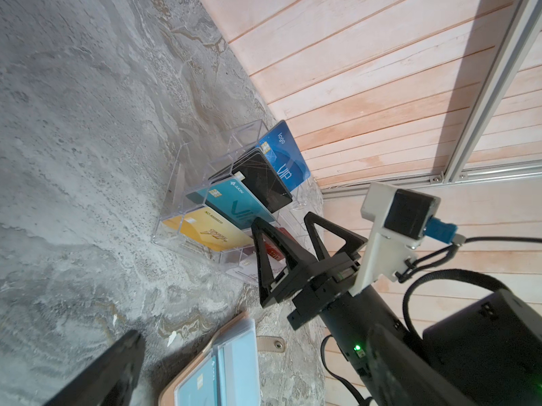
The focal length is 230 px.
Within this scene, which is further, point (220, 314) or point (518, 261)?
point (518, 261)

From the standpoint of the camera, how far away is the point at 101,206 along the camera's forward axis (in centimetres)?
16.2

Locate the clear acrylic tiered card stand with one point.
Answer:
[174,182]

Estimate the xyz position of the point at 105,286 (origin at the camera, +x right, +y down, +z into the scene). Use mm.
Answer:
(-123, 58, 159)

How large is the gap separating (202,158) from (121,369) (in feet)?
0.730

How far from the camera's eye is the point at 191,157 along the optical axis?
0.252m

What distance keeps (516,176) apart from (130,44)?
0.946 meters

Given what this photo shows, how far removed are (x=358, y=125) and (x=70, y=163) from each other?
580mm

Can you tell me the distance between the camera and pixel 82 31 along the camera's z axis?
0.531ft

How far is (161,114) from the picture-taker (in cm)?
22.0

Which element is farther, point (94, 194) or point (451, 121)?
point (451, 121)

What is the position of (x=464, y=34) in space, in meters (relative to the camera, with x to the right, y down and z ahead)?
(0.305, -0.250, 0.395)

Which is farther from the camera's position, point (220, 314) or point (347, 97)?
point (347, 97)

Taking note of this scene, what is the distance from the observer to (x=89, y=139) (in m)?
0.159

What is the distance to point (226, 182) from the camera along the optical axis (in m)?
0.196

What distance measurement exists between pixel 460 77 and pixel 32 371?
679 millimetres

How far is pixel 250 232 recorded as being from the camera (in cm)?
24.4

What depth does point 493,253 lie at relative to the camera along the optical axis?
0.681 meters
